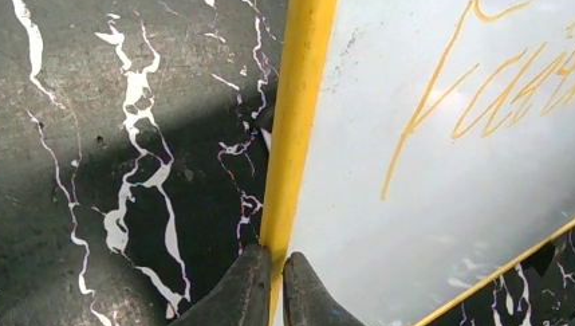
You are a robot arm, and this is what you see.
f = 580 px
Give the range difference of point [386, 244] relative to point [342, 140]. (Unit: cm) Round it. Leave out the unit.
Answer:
6
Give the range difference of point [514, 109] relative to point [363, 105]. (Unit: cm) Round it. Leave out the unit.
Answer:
4
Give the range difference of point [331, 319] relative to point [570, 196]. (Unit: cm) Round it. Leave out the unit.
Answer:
-19
